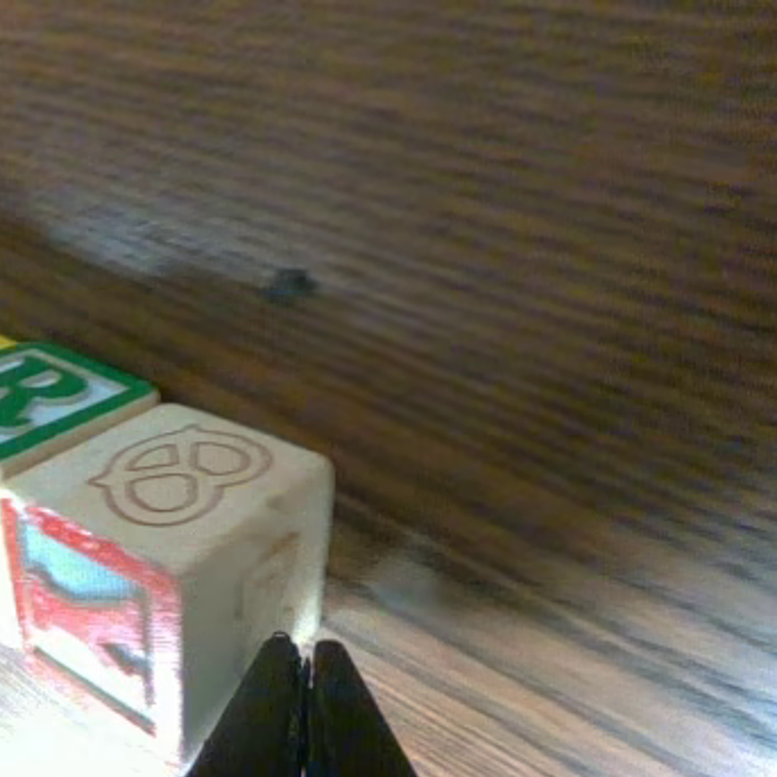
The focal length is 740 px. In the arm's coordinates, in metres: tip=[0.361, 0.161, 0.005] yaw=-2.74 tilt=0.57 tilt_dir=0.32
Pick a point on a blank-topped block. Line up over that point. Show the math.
Blank-topped block: at (166, 524)
Where the gripper would land: (350, 619)
Offset right in the image ~ -0.012 m
Offset up in the image ~ 0.023 m
Image right, in the arm's axes = (cos(yaw), sin(yaw)) = (cos(-2.74), sin(-2.74)) = (-0.920, -0.391)
Image up, in the arm's axes = (-sin(yaw), cos(yaw)) = (0.391, -0.920)
Move = offset right * image right + offset up * image up = -0.012 * (-0.920, -0.391) + 0.023 * (0.391, -0.920) = (0.020, -0.016) m
Goal = tip + move = (0.361, 0.161) + (0.020, -0.016) = (0.381, 0.145) m
Distance to move = sqrt(0.020**2 + (-0.016)**2) = 0.026 m
Already lined up (within 0.02 m)? 0.026 >= 0.02, so no
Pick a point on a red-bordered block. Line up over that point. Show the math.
Red-bordered block: at (103, 635)
Where the gripper would land: (350, 619)
Offset right in the image ~ -0.018 m
Offset up in the image ~ 0.010 m, after correcting for the viewing angle (in raw pixels, the point is below the landing spot)
Image right, in the arm's axes = (cos(yaw), sin(yaw)) = (cos(-2.74), sin(-2.74)) = (-0.920, -0.391)
Image up, in the arm's axes = (-sin(yaw), cos(yaw)) = (0.391, -0.920)
Move = offset right * image right + offset up * image up = -0.018 * (-0.920, -0.391) + 0.010 * (0.391, -0.920) = (0.020, -0.002) m
Goal = tip + move = (0.361, 0.161) + (0.020, -0.002) = (0.381, 0.159) m
Distance to move = sqrt(0.020**2 + (-0.002)**2) = 0.02010 m
Already lined up (within 0.02 m)? 0.02010 >= 0.02, so no
